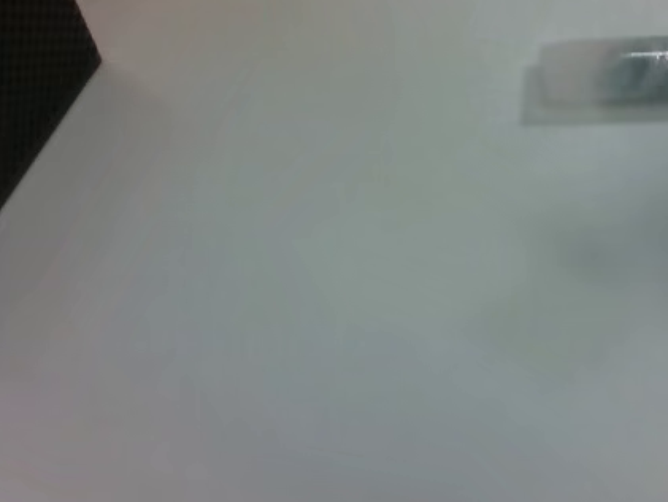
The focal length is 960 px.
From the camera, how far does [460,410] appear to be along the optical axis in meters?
0.218

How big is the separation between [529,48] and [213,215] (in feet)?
0.293

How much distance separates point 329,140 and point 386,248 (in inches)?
1.18

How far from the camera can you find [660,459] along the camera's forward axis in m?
0.218

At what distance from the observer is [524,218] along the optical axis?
0.230 metres

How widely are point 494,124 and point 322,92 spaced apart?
43 mm

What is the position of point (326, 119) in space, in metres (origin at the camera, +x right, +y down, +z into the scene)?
(-0.002, -0.032, 0.234)

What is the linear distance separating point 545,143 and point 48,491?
0.138 meters

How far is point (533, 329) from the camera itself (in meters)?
0.223

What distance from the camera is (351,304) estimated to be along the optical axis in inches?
8.77

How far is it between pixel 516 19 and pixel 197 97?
0.082m

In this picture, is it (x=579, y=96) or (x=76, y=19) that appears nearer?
(x=76, y=19)

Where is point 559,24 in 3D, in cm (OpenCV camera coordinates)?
(5.7, -5.7, 24.3)

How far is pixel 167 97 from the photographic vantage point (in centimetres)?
23.3

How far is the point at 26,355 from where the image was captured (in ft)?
0.712

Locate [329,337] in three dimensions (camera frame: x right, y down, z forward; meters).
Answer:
(-0.001, 0.020, 0.221)

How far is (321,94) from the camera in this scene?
0.771 feet

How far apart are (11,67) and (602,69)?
139 mm

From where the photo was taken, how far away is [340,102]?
0.235m
